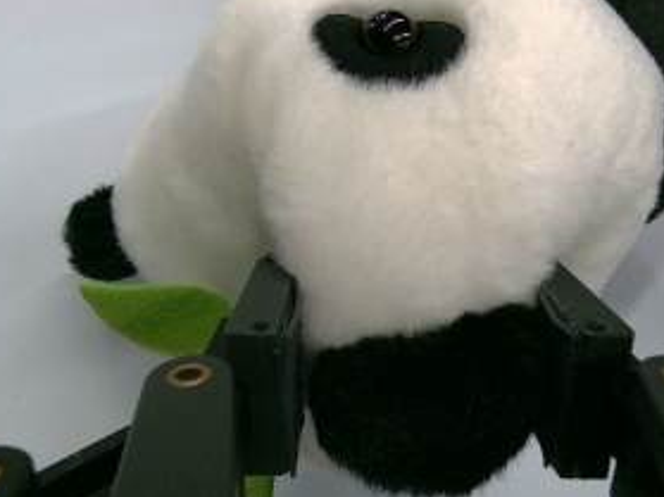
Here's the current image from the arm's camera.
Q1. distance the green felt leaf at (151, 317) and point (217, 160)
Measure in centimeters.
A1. Approximately 4.7cm.

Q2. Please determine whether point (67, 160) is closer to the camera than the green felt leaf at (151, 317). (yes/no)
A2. No

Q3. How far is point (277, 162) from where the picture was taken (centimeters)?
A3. Roughly 8.6cm.

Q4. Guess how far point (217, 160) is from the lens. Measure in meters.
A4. I'd say 0.101m.

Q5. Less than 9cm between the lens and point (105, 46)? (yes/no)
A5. No

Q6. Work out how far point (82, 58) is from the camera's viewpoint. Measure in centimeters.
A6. The camera is 21.8cm from point (82, 58).

